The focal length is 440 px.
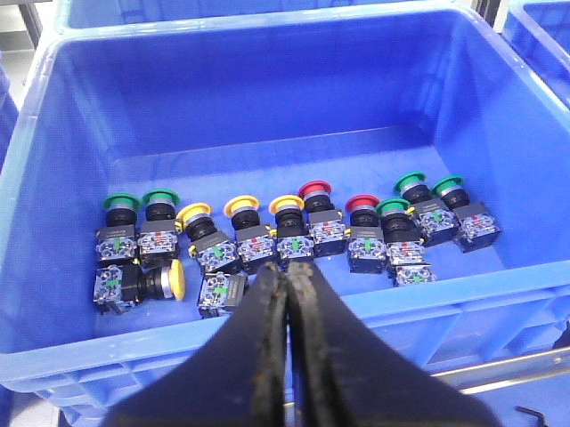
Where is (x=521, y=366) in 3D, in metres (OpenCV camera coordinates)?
(0.198, 0.143, 0.371)

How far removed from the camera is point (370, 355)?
0.070 metres

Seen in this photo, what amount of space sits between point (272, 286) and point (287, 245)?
1.080 ft

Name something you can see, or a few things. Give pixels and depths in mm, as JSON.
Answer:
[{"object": "source crate", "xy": [53, 294], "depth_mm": 317}]

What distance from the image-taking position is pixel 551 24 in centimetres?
48.2

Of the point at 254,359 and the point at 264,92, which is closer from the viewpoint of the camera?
the point at 254,359

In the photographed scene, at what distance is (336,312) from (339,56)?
0.428m

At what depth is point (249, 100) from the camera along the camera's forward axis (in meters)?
0.497

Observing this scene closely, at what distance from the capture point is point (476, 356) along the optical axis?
0.370 m

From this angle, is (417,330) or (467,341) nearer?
(417,330)

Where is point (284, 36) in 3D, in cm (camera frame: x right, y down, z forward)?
(-0.1, -15.9, 44.3)

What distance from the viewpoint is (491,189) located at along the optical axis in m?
0.451

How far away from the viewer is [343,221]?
472 mm

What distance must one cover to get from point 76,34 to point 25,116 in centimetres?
12.1

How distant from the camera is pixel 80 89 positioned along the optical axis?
1.429ft

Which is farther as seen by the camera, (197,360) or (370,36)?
(370,36)

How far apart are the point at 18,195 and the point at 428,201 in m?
0.367

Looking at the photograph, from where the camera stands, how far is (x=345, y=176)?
1.708 feet
